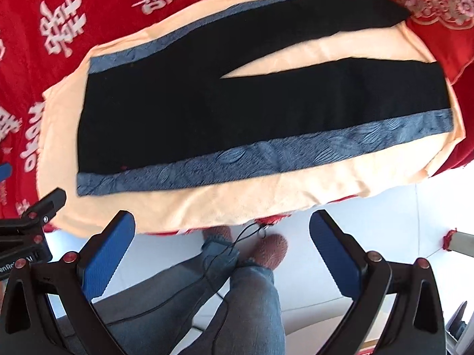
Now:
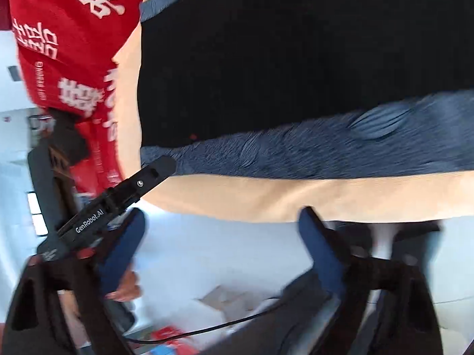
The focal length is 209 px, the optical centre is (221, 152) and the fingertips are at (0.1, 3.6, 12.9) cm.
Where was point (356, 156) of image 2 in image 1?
[221, 171]
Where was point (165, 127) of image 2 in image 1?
[101, 159]
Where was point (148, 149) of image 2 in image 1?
[85, 175]
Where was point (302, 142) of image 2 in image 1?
[194, 167]
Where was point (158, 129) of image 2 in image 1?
[95, 160]
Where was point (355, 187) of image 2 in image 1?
[223, 189]
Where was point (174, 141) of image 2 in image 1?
[108, 170]
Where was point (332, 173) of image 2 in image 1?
[209, 181]
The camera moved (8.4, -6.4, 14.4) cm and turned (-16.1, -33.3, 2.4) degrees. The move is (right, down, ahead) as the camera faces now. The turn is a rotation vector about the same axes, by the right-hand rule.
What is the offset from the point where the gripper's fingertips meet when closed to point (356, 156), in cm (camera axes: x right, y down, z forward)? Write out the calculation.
Same point in image 1: (221, 171)
Lens distortion: large, but it mostly cancels out here
With the camera's turn undone = (221, 171) rotated by (16.1, 33.3, -2.4) degrees = (360, 105)
Disparity in y = 105 - 156 = -51 px
Pixels from centre = 105 - 152 = -47 px
Depth = (focal length × move down - pixels from centre × move ahead) / disparity = (209 × (-6.4) - (-47) × 14.4) / (-51) = (-1337.6 - (-676.8)) / (-51) = -660.8 / (-51) = 13.0 cm
Right of the camera ≈ 9.9 cm
Down from the camera ≈ 0.3 cm
From the fingertips = (right, down, depth) - fingertips = (9.9, 0.3, 13.0) - (0.1, 3.6, 12.9) = (9.8, -3.3, 0.1) cm
If I closed now, would that point be between the fingertips? no
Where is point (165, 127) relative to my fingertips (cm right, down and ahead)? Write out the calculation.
Same point in image 1: (101, 159)
Lens distortion: too large to triangulate
Depth by eye ≈ 31.1 cm
Right of the camera ≈ -8.7 cm
Down from the camera ≈ -3.9 cm
From the fingertips = (right, down, depth) - fingertips = (-8.7, -3.9, 31.1) - (0.1, 3.6, 12.9) = (-8.8, -7.5, 18.2) cm
If I closed now, would that point be between the fingertips? no
